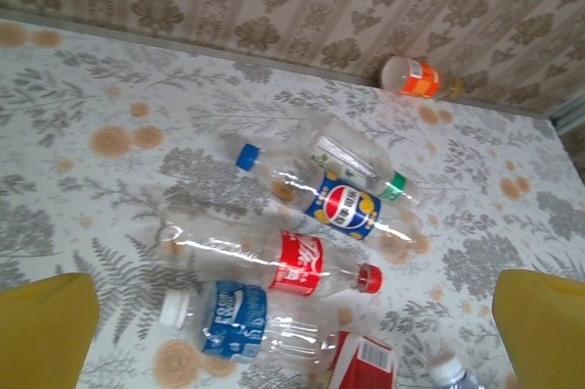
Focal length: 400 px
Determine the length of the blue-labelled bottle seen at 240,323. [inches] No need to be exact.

Around 6 in

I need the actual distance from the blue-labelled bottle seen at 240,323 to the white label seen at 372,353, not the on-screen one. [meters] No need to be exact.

Around 0.13 m

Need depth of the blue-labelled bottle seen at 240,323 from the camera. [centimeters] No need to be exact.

Around 34 cm

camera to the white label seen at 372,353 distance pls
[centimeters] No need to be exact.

Around 36 cm

